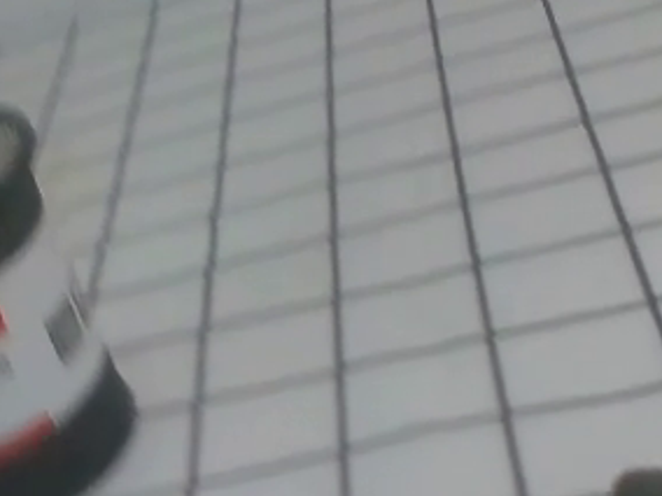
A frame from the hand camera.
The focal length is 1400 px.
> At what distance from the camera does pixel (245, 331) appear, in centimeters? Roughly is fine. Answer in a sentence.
It's roughly 48 cm from the lens.
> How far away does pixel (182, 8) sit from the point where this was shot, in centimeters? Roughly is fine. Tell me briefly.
Depth: 75 cm.
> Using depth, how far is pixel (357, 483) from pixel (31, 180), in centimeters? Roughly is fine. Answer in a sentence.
My estimate is 13 cm.
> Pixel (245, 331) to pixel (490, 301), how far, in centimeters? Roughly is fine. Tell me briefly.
Close to 8 cm.
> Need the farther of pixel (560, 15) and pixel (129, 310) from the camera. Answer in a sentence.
I think pixel (560, 15).
